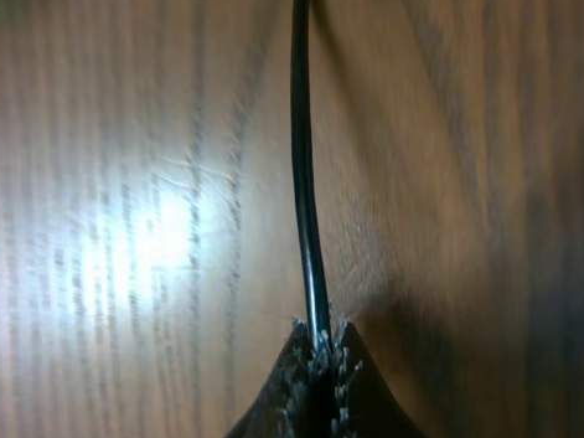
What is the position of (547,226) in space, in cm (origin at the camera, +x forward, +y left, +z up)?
(11.3, -7.5, -0.2)

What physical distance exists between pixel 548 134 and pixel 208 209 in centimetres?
10.6

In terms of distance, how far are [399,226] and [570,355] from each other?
0.203 ft

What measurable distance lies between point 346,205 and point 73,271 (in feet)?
0.305

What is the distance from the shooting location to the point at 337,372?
74mm

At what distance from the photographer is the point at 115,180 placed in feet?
0.445

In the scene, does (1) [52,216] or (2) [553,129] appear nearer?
(2) [553,129]

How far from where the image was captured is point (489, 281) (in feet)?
0.380

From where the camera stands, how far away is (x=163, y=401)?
132 millimetres

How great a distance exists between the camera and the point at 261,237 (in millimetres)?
128

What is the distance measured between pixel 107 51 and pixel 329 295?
10.9 centimetres

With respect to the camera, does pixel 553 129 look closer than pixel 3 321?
Yes

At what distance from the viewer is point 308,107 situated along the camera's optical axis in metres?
0.121

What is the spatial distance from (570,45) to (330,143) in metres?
0.077

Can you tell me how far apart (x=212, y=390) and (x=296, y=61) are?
106 mm

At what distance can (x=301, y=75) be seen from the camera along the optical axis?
0.122 m

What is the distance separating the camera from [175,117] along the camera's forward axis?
0.434ft

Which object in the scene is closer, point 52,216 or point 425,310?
point 425,310

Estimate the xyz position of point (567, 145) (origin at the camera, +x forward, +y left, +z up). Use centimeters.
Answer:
(11.3, -8.1, 2.2)

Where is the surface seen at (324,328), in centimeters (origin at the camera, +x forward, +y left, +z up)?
(10.0, -0.8, -2.7)

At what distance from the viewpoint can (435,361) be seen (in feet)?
0.387
